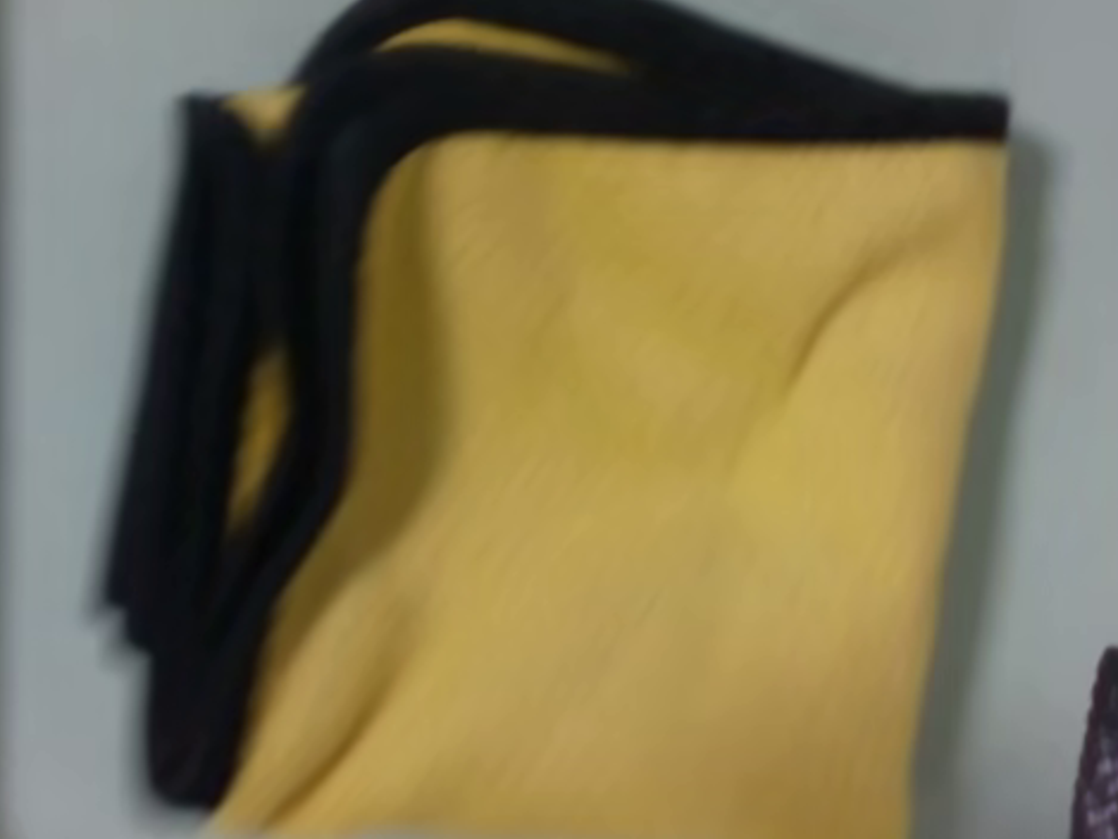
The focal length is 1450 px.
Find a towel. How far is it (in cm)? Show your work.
Location: (642, 513)
Opposite edges: (157, 303), (964, 432)
Apparent size = √((964 − 157)² + (432 − 303)²) = 817 px
Actual size ≈ 15.0 cm
Depth = focal length × actual size / apparent size = 1450 × 15.0 / 817 = 26.6 cm
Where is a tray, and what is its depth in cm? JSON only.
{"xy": [70, 303], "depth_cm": 27.8}
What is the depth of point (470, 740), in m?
0.260
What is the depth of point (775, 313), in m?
0.268
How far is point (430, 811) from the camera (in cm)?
26.1
